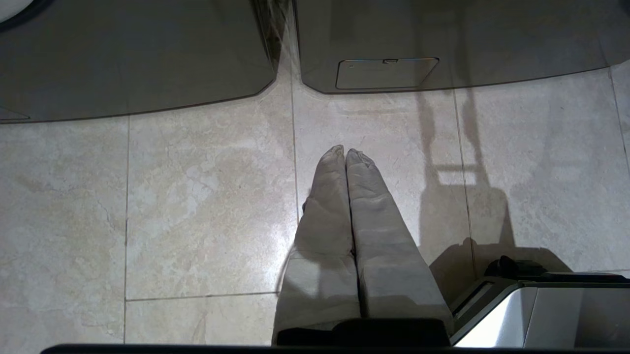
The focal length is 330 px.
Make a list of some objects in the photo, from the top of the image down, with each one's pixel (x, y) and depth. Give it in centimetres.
- dark gray washing machine: [345, 45]; 47.3 cm
- dark gray washing machine: [60, 59]; 43.1 cm

